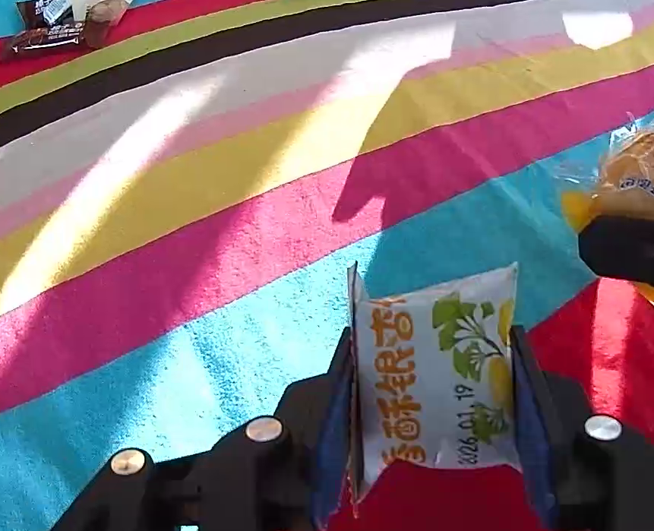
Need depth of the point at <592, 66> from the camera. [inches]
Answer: Roughly 10.4in.
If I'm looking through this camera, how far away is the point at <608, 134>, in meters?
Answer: Roughly 0.213m.
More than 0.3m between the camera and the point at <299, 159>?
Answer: No.
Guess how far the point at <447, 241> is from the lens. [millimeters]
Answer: Roughly 171mm.
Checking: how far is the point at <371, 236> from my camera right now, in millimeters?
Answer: Roughly 174mm.
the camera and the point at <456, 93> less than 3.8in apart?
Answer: No.
